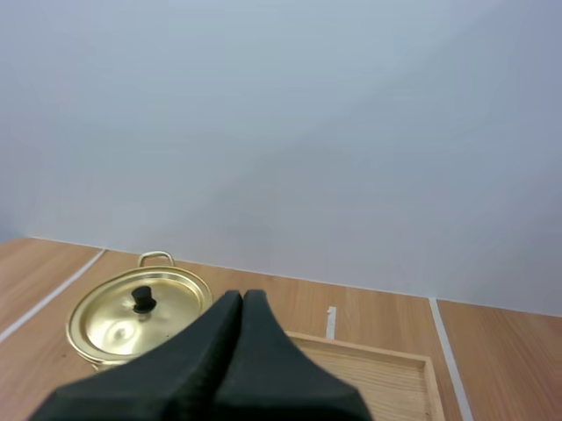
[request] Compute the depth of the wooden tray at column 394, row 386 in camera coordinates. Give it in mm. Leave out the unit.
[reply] 412
